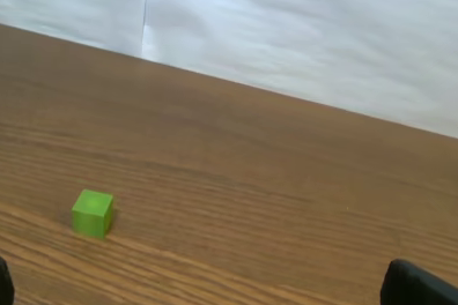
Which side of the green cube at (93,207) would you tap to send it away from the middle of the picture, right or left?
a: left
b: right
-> b
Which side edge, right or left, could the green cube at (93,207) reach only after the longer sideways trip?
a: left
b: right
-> b
